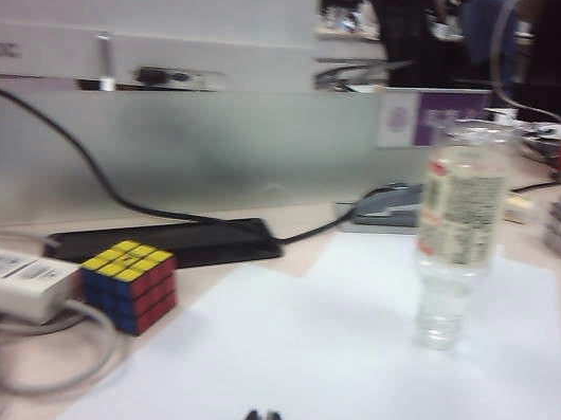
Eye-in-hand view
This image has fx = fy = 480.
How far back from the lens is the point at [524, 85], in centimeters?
100.0

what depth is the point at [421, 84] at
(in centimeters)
212.2

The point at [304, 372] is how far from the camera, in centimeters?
39.3

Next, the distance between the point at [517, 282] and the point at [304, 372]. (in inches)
11.6

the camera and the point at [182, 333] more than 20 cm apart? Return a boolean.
true

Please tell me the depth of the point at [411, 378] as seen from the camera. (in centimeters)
39.0

